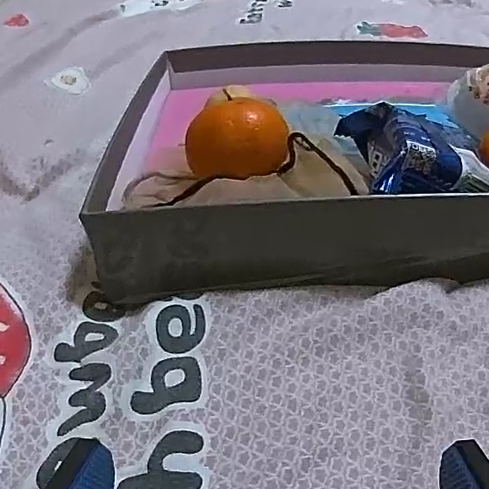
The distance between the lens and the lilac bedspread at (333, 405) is 148 mm.
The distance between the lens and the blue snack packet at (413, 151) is 166 mm.
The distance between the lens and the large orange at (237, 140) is 179 mm.
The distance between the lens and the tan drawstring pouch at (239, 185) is 176 mm.
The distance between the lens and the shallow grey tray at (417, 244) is 174 mm.
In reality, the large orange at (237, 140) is 38 mm wide.
